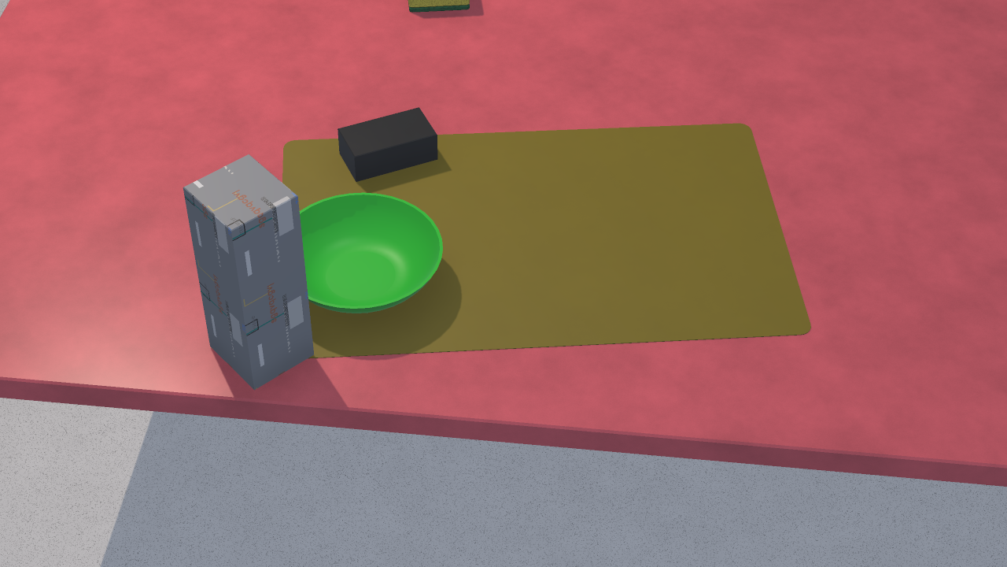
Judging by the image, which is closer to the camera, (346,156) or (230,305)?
(230,305)

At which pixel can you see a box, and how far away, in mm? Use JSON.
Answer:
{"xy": [388, 144], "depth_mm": 1593}

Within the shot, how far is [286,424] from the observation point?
88.34 inches

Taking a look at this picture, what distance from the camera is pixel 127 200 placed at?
1.578 metres

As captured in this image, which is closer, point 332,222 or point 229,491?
point 332,222

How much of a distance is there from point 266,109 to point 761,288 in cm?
57.4

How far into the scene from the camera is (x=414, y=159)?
1.616 m

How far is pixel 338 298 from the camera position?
1.477m

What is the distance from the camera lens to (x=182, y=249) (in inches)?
60.19

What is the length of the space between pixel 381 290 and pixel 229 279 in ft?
0.678

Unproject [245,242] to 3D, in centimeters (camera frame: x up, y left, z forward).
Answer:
(3.3, 21.3, 128.0)

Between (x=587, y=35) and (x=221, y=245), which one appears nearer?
(x=221, y=245)

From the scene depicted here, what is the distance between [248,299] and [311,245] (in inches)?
7.87

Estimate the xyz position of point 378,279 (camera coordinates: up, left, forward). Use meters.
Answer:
(0.004, 0.120, 1.497)

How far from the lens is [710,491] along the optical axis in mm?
2171

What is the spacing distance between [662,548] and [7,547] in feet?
2.895

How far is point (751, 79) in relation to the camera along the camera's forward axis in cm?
174.0

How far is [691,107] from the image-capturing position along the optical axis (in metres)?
1.702
